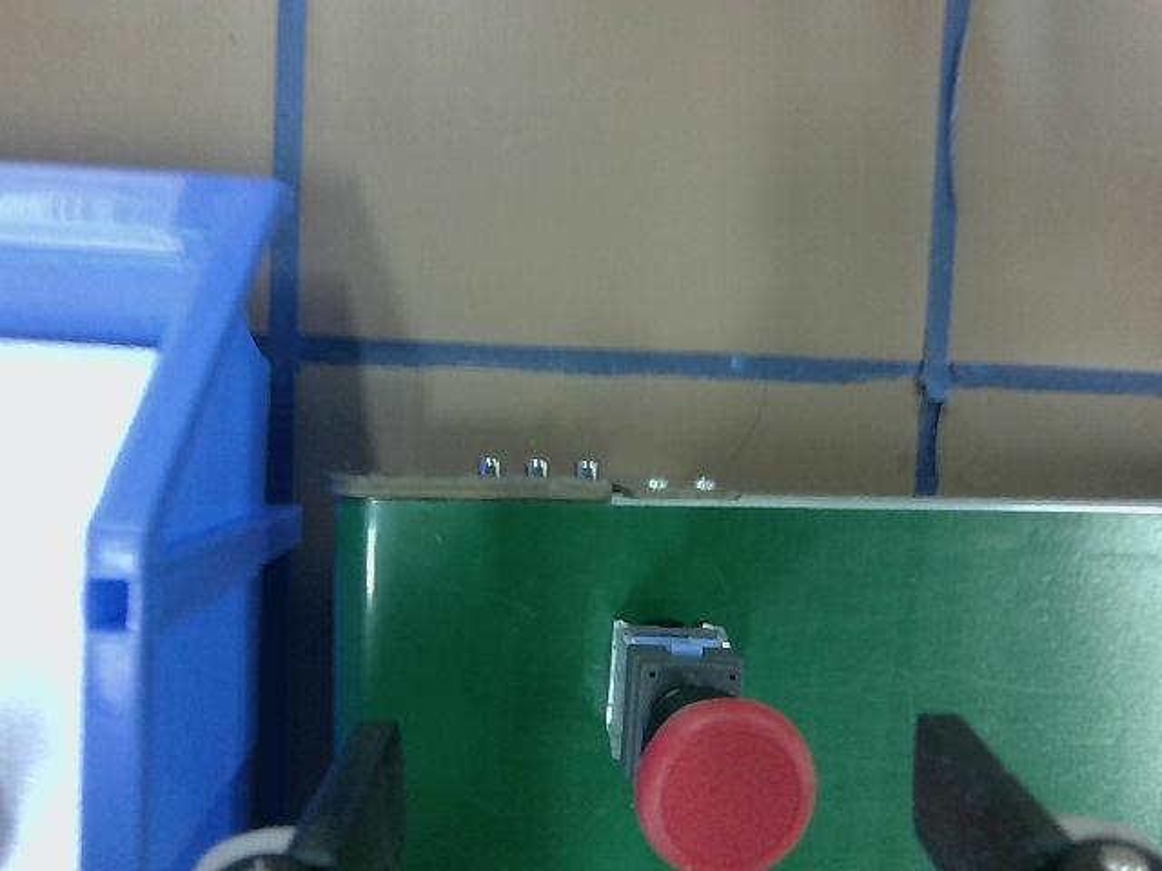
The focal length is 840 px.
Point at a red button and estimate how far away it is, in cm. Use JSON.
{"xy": [723, 797], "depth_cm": 18.6}
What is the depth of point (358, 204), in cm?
30.2
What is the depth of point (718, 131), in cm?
31.4
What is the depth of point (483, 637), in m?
0.239
